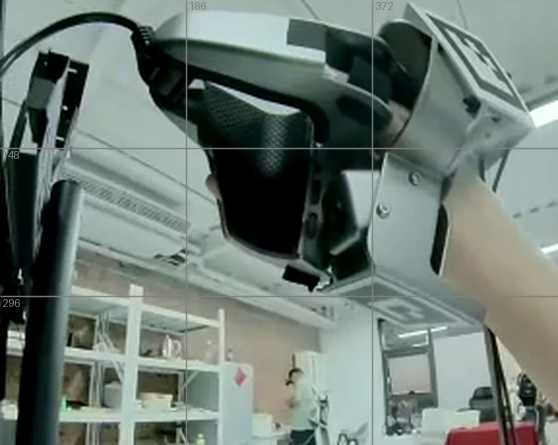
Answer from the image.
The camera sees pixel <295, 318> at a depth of 18.1 feet.
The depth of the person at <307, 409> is 10.6 feet.
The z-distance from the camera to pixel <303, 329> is 19.1 feet.
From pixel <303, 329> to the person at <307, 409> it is 8.5 feet.
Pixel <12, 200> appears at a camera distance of 0.5 feet.
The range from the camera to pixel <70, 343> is 4.9 feet.
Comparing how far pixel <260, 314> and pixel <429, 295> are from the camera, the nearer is pixel <429, 295>.
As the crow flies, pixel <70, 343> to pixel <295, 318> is 14.7 feet.
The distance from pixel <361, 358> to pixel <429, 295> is 21.4 feet.
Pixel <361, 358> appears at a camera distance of 19.1 feet.
